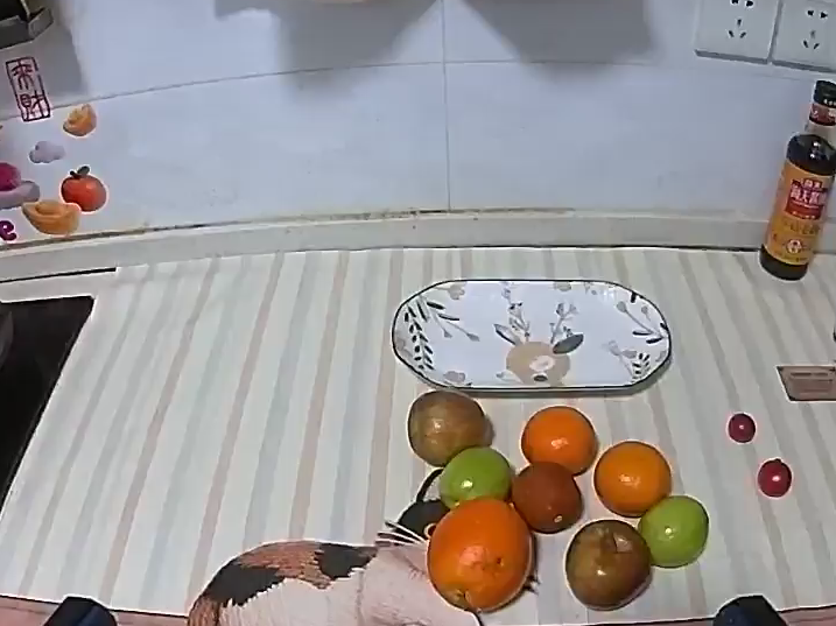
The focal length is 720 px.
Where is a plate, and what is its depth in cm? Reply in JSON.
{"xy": [648, 347], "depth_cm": 67.3}
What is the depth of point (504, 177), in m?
0.765
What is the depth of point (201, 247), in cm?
82.9
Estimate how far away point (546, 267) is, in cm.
78.7
